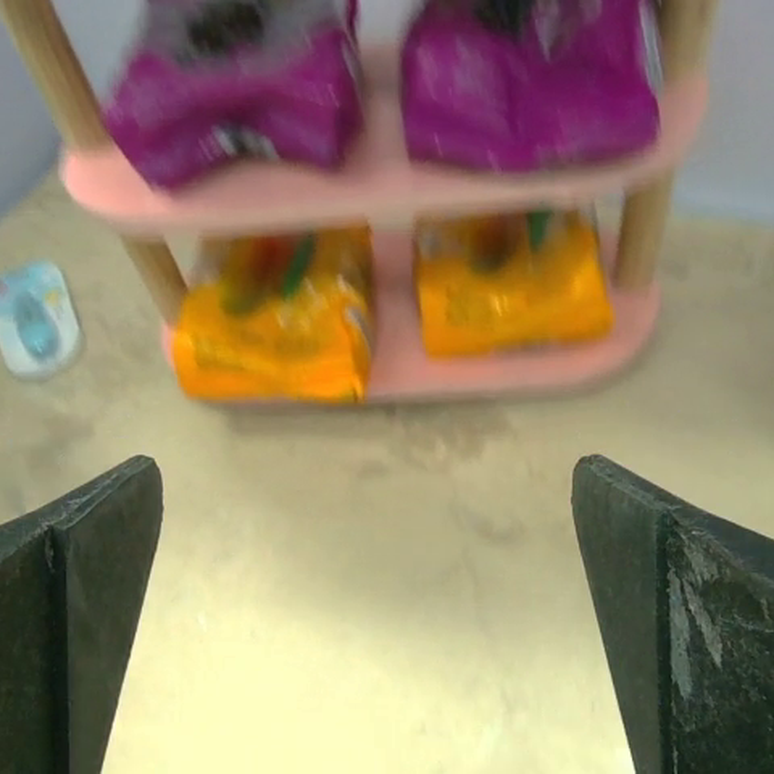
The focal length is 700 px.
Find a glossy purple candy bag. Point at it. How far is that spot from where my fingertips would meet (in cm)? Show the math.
Where the fingertips would meet: pixel (366, 470), depth ≈ 15.0 cm
Glossy purple candy bag: pixel (529, 73), depth ≈ 35.2 cm
Forward = object depth − fingertip depth = 35.2 − 15.0 = 20.2 cm
Right of the fingertips ≈ 8.0 cm
Down from the fingertips ≈ -18.0 cm
Straight-line distance = √(forward² + right² + down²) = √(20.2² + 8.0² + (-18.0)²) = 28.2 cm
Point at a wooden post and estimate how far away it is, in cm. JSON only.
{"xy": [686, 41], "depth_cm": 36.3}
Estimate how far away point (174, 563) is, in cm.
47.3
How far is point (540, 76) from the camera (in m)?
0.349
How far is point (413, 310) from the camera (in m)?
0.543
